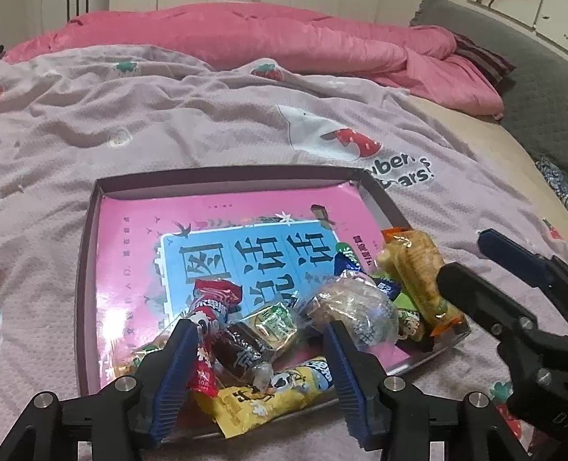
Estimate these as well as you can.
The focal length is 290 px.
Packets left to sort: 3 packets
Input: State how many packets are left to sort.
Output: There are 3 packets left to sort.
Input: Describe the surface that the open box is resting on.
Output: The box is resting on a rumpled, pale greyish-lilac blanket with a strawberry print and some lettering.
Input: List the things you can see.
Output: I can see an open box of assorted wrapped packets, a printed blanket, a bunched pink cover and black gripper parts.
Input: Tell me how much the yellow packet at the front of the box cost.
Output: I can't tell what it cost from the photo.
Input: Find the distance between the brown candy at pixel (241, 348) and the camera.
Output: From where the picture was taken, the brown candy at pixel (241, 348) is about 15.1 centimeters away.
